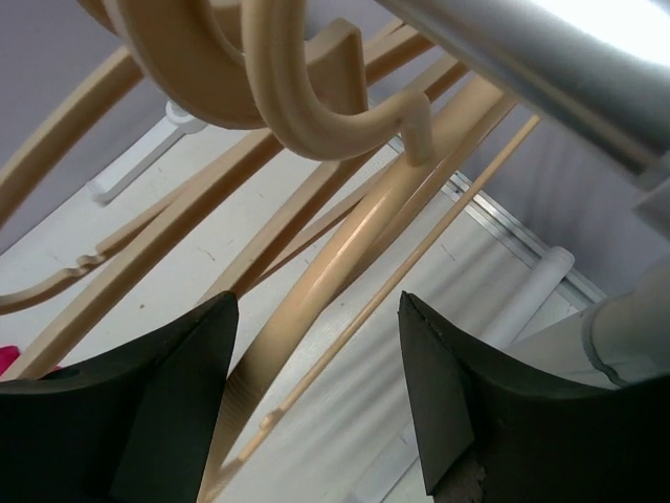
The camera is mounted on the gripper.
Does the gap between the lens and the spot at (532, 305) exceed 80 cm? No.
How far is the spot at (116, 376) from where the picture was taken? 7.2 cm.
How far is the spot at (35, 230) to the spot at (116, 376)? 66.5 cm.
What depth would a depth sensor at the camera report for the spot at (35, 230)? 59.7 cm.
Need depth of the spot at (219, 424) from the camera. 12.5 cm.
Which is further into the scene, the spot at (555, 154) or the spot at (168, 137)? The spot at (168, 137).
